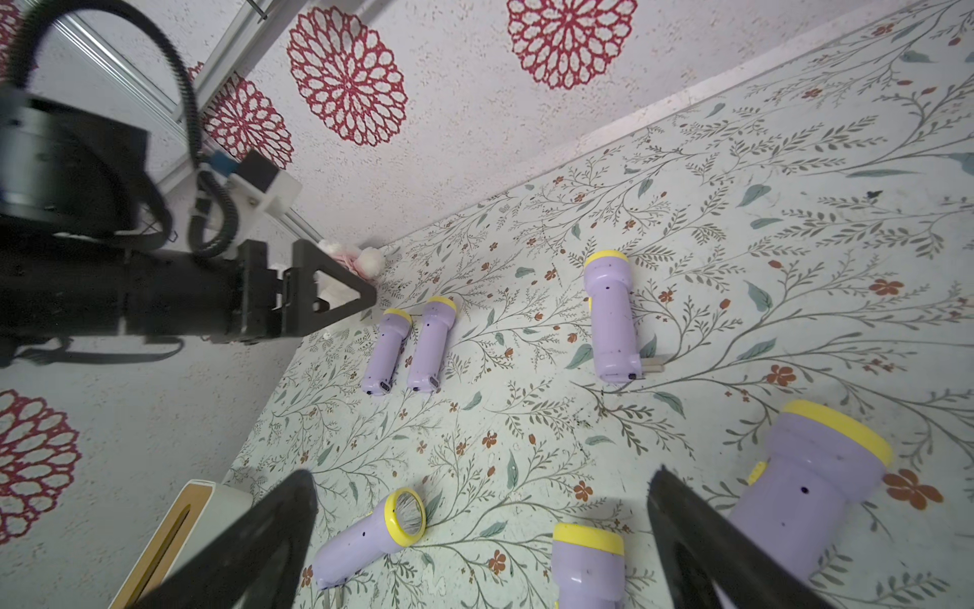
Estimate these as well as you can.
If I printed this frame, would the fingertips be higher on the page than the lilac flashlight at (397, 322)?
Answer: No.
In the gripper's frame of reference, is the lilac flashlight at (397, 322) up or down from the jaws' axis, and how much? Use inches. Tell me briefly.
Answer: Move the gripper 6.8 in down.
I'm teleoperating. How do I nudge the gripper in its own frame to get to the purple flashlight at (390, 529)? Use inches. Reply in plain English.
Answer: To get to the purple flashlight at (390, 529): 3.3 in left, 8.6 in down and 4.8 in forward.
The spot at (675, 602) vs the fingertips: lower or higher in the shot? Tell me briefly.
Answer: In the shot, the spot at (675, 602) appears lower than the fingertips.
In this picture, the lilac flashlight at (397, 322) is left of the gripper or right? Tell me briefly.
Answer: Left, judging by the image.
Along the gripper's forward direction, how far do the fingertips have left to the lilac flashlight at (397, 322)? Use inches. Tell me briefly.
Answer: Looks like 15.2 in.
